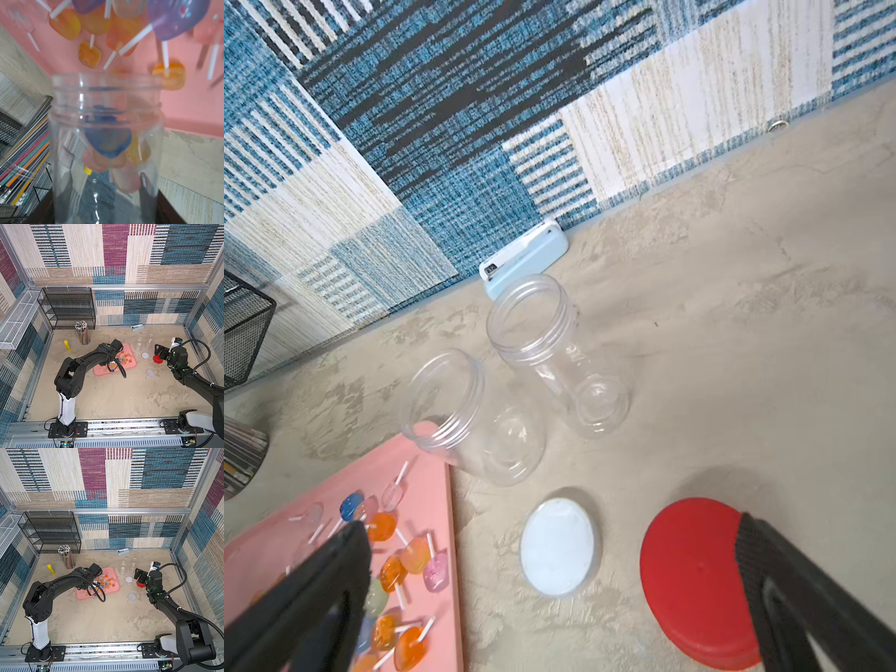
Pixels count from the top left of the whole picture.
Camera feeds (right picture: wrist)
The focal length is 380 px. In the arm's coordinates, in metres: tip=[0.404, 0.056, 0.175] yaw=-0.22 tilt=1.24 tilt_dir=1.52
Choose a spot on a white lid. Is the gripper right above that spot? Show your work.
White lid: at (557, 547)
Spot straight below the gripper: (679, 620)
Gap right in the image ~ -0.075 m
Gap up in the image ~ 0.042 m
Image right, in the arm's axes = (cos(yaw), sin(yaw)) = (cos(-0.22), sin(-0.22)) = (0.976, -0.218)
Image up, in the arm's axes = (-sin(yaw), cos(yaw)) = (0.218, 0.976)
Move = gap right * image right + gap up * image up = -0.075 * (0.976, -0.218) + 0.042 * (0.218, 0.976) = (-0.064, 0.057) m
Goal = tip + move = (0.404, 0.056) + (-0.064, 0.057) = (0.340, 0.113) m
Distance to move = sqrt((-0.064)**2 + 0.057**2) = 0.086 m
Lined up (within 0.02 m)? 0.086 >= 0.02, so no
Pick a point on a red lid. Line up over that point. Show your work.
Red lid: at (694, 575)
Spot straight below the gripper: (679, 620)
Gap right in the image ~ 0.012 m
Gap up in the image ~ 0.017 m
Image right, in the arm's axes = (cos(yaw), sin(yaw)) = (cos(-0.22), sin(-0.22)) = (0.976, -0.218)
Image up, in the arm's axes = (-sin(yaw), cos(yaw)) = (0.218, 0.976)
Move = gap right * image right + gap up * image up = 0.012 * (0.976, -0.218) + 0.017 * (0.218, 0.976) = (0.015, 0.014) m
Goal = tip + move = (0.404, 0.056) + (0.015, 0.014) = (0.419, 0.070) m
Distance to move = sqrt(0.015**2 + 0.014**2) = 0.021 m
Lined up already (within 0.02 m)? 0.021 >= 0.02, so no
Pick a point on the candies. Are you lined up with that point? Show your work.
Candies: at (381, 527)
Spot straight below the gripper: (679, 620)
Gap right in the image ~ -0.244 m
Gap up in the image ~ 0.075 m
Image right, in the arm's axes = (cos(yaw), sin(yaw)) = (cos(-0.22), sin(-0.22)) = (0.976, -0.218)
Image up, in the arm's axes = (-sin(yaw), cos(yaw)) = (0.218, 0.976)
Move = gap right * image right + gap up * image up = -0.244 * (0.976, -0.218) + 0.075 * (0.218, 0.976) = (-0.222, 0.126) m
Goal = tip + move = (0.404, 0.056) + (-0.222, 0.126) = (0.182, 0.182) m
Distance to move = sqrt((-0.222)**2 + 0.126**2) = 0.255 m
Lined up (within 0.02 m)? 0.255 >= 0.02, so no
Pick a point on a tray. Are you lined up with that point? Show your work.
Tray: at (257, 558)
Spot straight below the gripper: (679, 620)
Gap right in the image ~ -0.413 m
Gap up in the image ~ 0.069 m
Image right, in the arm's axes = (cos(yaw), sin(yaw)) = (cos(-0.22), sin(-0.22)) = (0.976, -0.218)
Image up, in the arm's axes = (-sin(yaw), cos(yaw)) = (0.218, 0.976)
Move = gap right * image right + gap up * image up = -0.413 * (0.976, -0.218) + 0.069 * (0.218, 0.976) = (-0.388, 0.157) m
Goal = tip + move = (0.404, 0.056) + (-0.388, 0.157) = (0.016, 0.213) m
Distance to move = sqrt((-0.388)**2 + 0.157**2) = 0.419 m
Lined up (within 0.02 m)? 0.419 >= 0.02, so no
